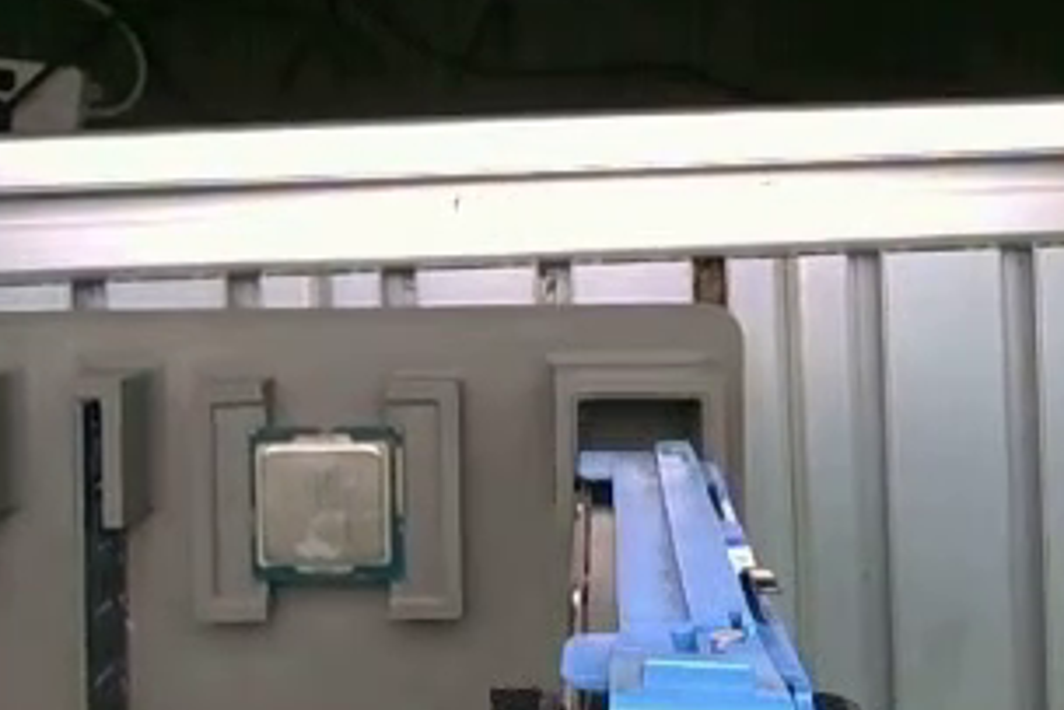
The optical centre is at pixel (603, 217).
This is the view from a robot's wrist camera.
Q1. What is the camera-relative position of the processor chip, in cm, with the axes x right, y down, z forward?
A1. (-6.7, 6.5, 33.6)

